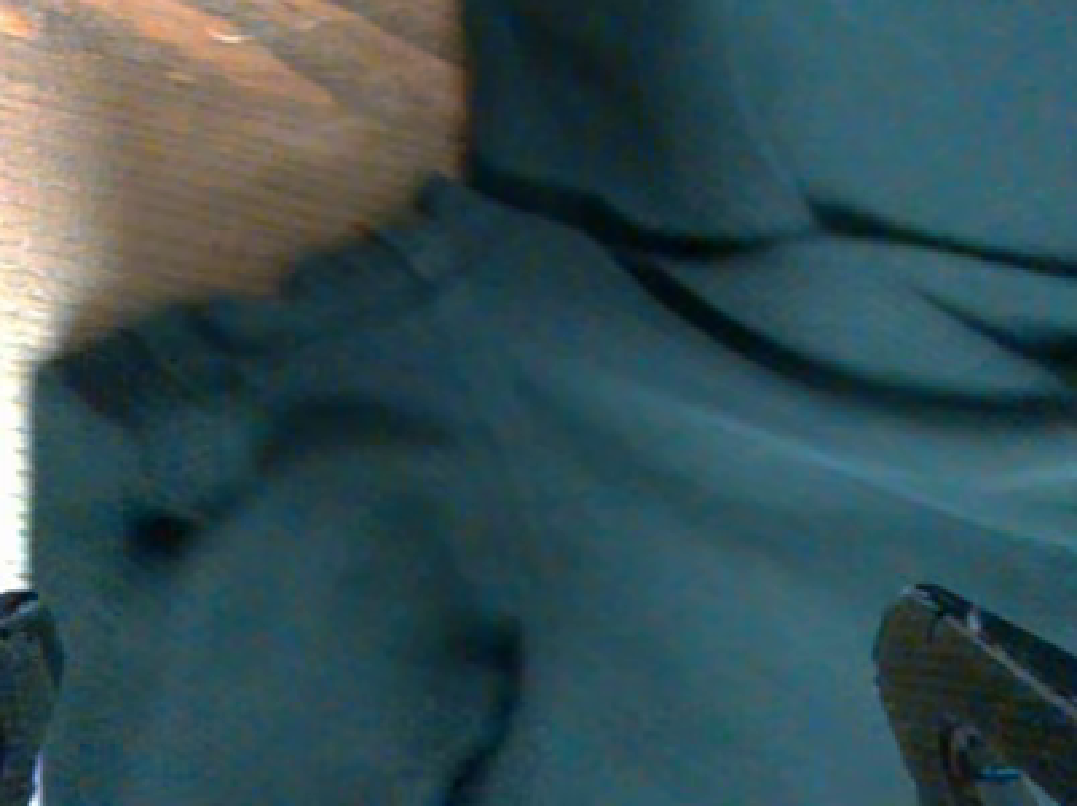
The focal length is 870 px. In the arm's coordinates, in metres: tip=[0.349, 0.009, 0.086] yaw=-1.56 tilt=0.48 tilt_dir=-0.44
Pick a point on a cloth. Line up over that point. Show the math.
Cloth: pixel (845, 328)
Where the gripper would land: (368, 467)
Offset right in the image ≈ 0.118 m
Offset up in the image ≈ 0.032 m
Image right, in the arm's axes = (cos(yaw), sin(yaw)) = (cos(-1.56), sin(-1.56)) = (0.011, -1.000)
Image up, in the arm's axes = (-sin(yaw), cos(yaw)) = (1.000, 0.011)
Move = offset right · image right + offset up · image up = 0.118 · (0.011, -1.000) + 0.032 · (1.000, 0.011) = (0.033, -0.118) m
Goal = tip + move = (0.349, 0.009) + (0.033, -0.118) = (0.382, -0.109) m
Distance to move = √(0.033² + (-0.118)²) = 0.123 m
Lined up before the move (within 0.02 m)? 0.123 ≥ 0.02, so no
